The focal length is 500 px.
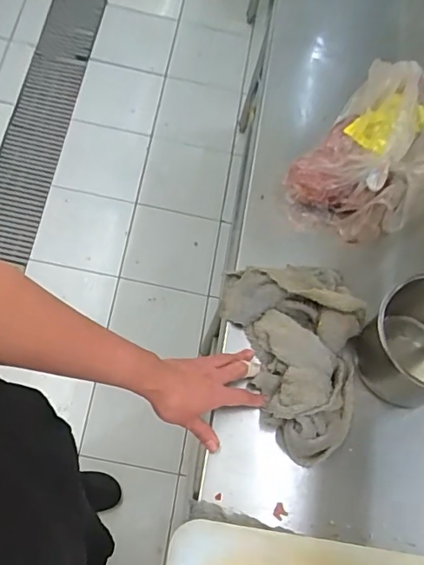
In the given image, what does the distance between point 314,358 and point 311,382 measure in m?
0.049

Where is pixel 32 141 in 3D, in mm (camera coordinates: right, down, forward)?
(-647, -482, 1887)

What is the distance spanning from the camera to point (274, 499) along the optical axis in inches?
23.58

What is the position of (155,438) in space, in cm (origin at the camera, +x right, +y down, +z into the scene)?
(-16.3, 45.1, 137.3)

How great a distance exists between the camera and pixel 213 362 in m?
0.649

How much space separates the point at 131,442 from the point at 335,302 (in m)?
0.897

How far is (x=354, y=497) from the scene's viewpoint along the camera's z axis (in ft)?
2.036

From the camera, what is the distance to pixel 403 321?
0.754m

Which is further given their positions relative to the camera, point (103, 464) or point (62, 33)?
point (62, 33)

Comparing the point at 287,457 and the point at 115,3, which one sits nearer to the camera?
the point at 287,457

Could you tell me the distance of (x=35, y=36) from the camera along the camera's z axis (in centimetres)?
227.7

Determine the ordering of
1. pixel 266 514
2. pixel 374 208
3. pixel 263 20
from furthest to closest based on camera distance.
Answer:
pixel 263 20
pixel 374 208
pixel 266 514

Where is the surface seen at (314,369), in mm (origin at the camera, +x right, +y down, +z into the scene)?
(131, 117, 649)

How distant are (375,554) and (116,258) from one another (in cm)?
132.8

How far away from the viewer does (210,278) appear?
5.718 feet

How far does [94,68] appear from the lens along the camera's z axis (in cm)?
208.7

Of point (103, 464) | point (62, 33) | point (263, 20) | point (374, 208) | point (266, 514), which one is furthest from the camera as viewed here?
point (263, 20)

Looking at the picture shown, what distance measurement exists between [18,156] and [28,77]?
0.336 m

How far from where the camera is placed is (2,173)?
5.955 ft

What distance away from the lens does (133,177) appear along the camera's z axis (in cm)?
188.1

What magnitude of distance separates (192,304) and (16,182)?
0.756 metres

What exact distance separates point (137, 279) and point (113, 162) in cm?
46.6

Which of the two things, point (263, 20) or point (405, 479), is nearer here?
point (405, 479)
